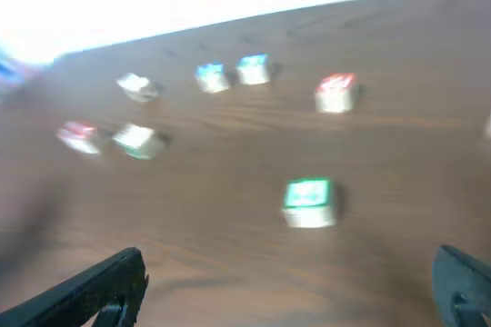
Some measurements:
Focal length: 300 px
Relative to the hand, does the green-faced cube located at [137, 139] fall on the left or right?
left

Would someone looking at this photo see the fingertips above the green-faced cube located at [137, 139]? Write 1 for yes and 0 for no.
0

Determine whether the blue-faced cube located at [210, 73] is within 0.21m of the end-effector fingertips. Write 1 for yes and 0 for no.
0

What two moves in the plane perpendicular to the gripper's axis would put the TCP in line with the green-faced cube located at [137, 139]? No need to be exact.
0.19m left; 0.06m down

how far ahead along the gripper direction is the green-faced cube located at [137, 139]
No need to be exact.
roughly 0.28m

